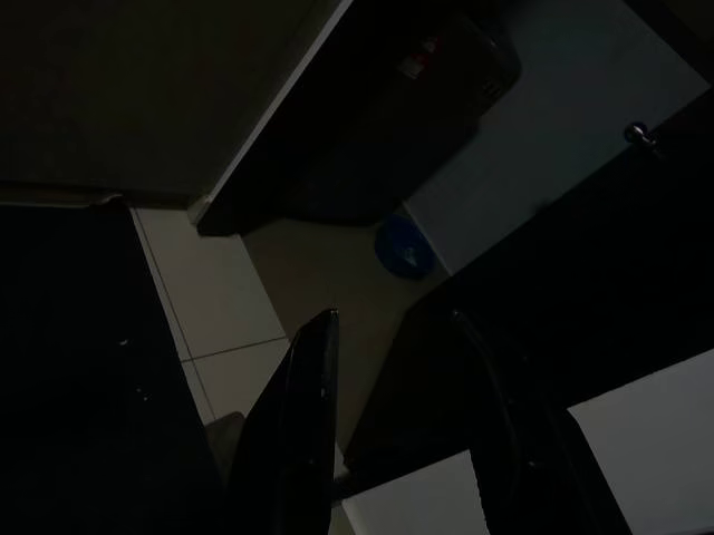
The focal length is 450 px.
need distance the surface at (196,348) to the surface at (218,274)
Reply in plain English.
Going straight from the surface at (196,348) to the surface at (218,274) covers 20.8 centimeters.

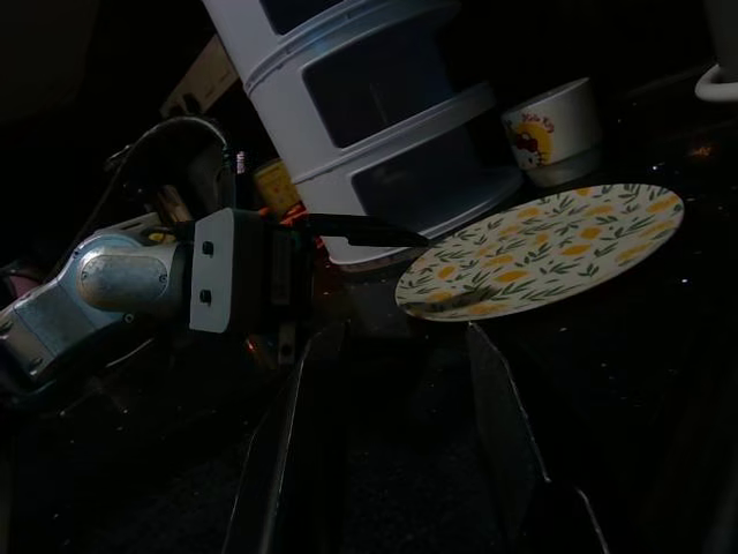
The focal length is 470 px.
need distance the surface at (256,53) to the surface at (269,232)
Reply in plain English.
Going straight from the surface at (256,53) to the surface at (269,232) covers 26.7 centimeters.

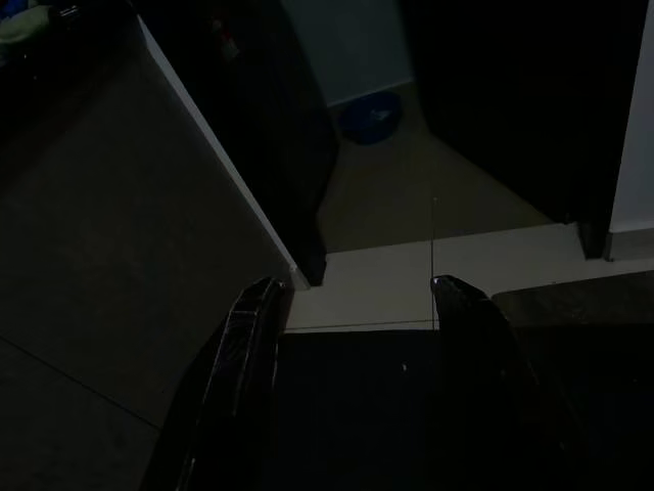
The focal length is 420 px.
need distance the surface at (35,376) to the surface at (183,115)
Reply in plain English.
Going straight from the surface at (35,376) to the surface at (183,115) covers 51.3 centimeters.

